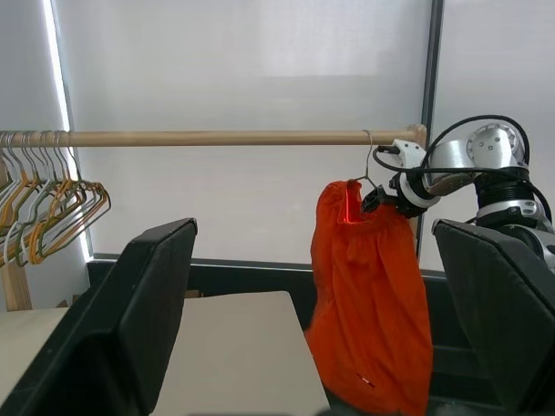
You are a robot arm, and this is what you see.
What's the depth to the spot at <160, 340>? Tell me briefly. It's roughly 0.077 m from the lens.
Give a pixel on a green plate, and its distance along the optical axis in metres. I'd need a view that shows the green plate, and this one doesn't.
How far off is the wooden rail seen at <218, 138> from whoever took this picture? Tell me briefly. Close to 0.654 m.
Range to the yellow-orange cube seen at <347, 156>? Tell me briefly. I can't tell, because I don't see any yellow-orange cube.
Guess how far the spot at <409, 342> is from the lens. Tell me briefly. Close to 0.606 m.
